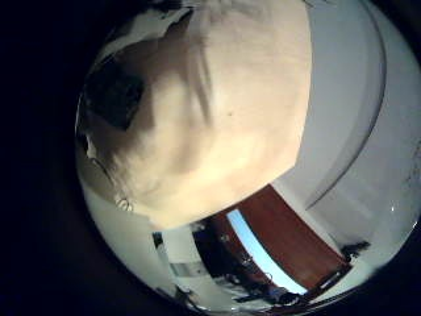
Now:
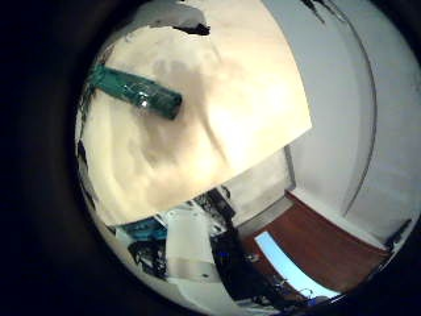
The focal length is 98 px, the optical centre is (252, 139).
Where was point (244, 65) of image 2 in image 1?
[232, 119]
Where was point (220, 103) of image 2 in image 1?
[197, 176]
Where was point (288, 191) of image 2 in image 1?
hidden
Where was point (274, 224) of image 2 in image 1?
[244, 203]
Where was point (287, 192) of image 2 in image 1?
hidden
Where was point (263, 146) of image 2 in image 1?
[243, 193]
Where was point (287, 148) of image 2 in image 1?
hidden
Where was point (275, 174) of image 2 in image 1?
[252, 158]
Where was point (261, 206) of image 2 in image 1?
hidden
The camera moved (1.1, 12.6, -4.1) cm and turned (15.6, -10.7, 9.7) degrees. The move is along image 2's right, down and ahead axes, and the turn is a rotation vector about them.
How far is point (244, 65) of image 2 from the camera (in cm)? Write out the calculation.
In image 1: (232, 119)
Lens distortion: too large to triangulate
Depth by eye ~ 13.3 cm
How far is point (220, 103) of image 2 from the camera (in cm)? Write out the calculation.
In image 1: (197, 176)
Lens distortion: too large to triangulate
Depth by eye ~ 13.0 cm
